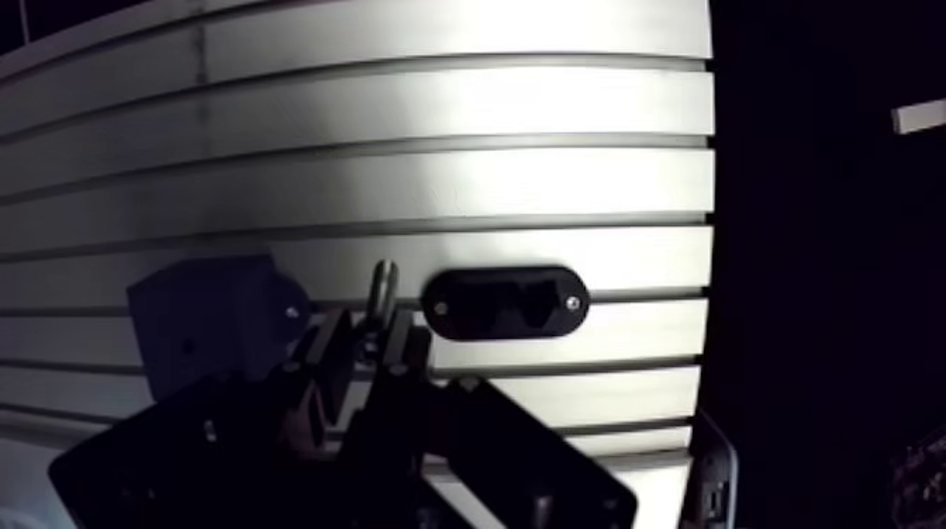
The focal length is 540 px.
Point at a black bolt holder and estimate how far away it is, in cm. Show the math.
Pixel: (504, 303)
Endpoints: (421, 306), (590, 300)
Size in the image = sqrt((590 - 421)**2 + (306 - 300)**2) = 169 px
True size ~ 10.4 cm
Distance = focal length * true size / size in the image = 540 * 10.4 / 169 = 33.2 cm
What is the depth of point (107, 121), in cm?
31.1
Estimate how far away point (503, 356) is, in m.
0.353
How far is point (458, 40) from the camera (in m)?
0.299
